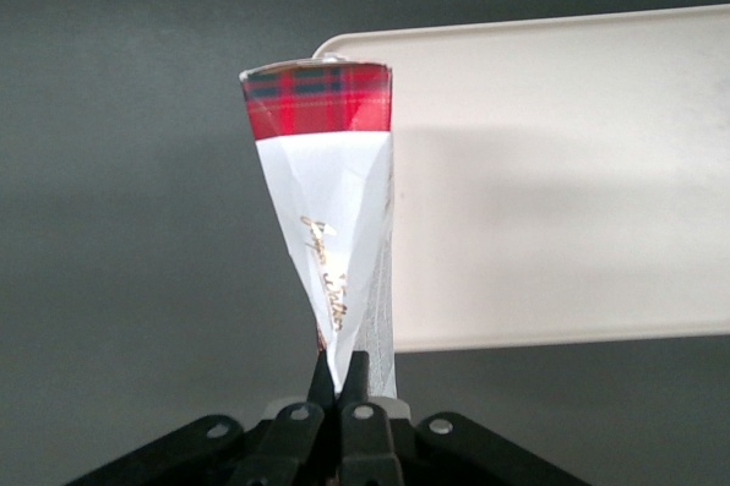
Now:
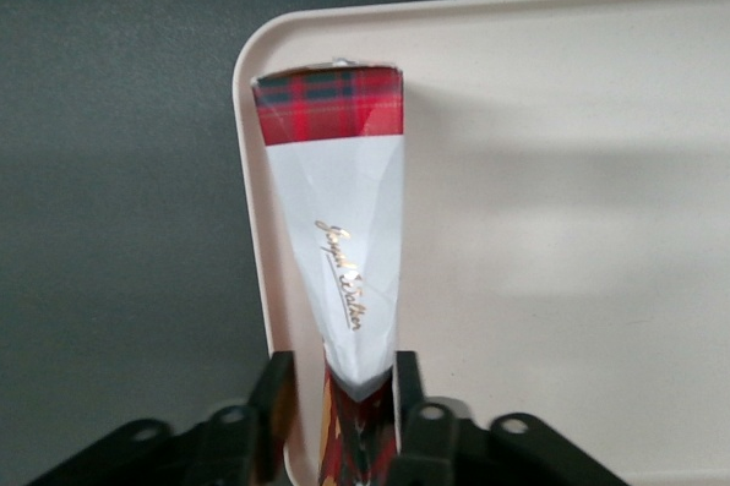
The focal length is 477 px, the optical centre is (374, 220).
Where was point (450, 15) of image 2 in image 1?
[431, 35]
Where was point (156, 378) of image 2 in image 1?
[246, 264]
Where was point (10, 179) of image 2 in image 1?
[165, 134]
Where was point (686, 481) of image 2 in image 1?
[586, 331]
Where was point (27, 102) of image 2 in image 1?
[179, 87]
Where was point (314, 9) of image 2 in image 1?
[352, 32]
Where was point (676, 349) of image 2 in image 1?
[575, 242]
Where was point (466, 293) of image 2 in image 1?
[443, 205]
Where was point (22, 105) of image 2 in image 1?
[176, 89]
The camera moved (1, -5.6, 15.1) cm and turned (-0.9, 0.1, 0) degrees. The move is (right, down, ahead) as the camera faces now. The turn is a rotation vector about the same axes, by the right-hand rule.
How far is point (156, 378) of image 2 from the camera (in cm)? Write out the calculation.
Match in image 1: (246, 264)
Lens distortion: small
Corrected for the turn = (246, 264) rotated by (0.9, -0.1, 0) degrees = (245, 256)
Shift in y = 256 - 378 = -122 px
Pixels from centre = 256 - 220 = 36 px
Depth = (focal length * move down - pixels from centre * move ahead) / shift = (477 * (-5.6) - 36 * 15.1) / (-122) = (-2671.2 - 543.6) / (-122) = -3214.8 / (-122) = 26.4 cm
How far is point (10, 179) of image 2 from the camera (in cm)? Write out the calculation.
Match in image 1: (165, 134)
Lens distortion: small
Corrected for the turn = (165, 134) rotated by (0.9, -0.1, 0) degrees = (163, 126)
Shift in x = 163 - 10 = 153 px
Pixels from centre = 163 - 374 = -211 px
Depth = (focal length * move right - pixels from centre * move ahead) / shift = (477 * 1 - (-211) * 15.1) / 153 = (477 - (-3186.1)) / 153 = 3663.1 / 153 = 23.9 cm
